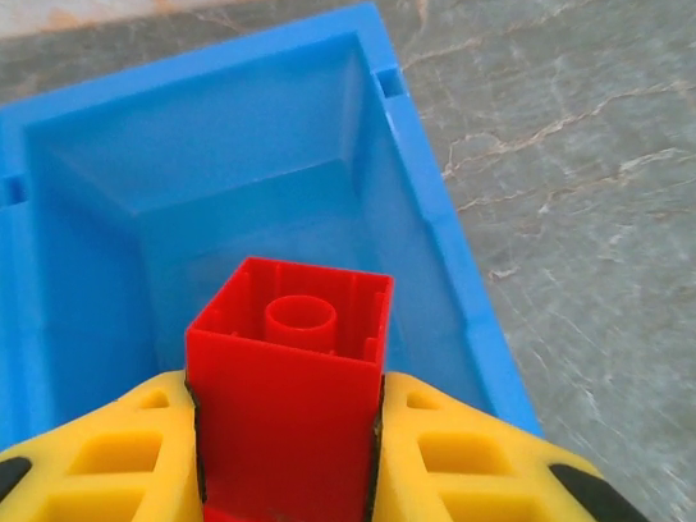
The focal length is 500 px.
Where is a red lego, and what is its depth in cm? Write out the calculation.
Pixel: (253, 356)
Edge pixels: (191, 387), (379, 403)
Span in the image = √((379 − 191)² + (403 − 387)²) = 189 px
Actual span ≈ 3.0 cm
Distance = focal length × actual span ÷ span in the image = 500 × 3.0 ÷ 189 = 7.9 cm
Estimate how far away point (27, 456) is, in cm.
6.3
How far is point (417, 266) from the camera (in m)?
0.199
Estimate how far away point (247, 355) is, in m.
0.078
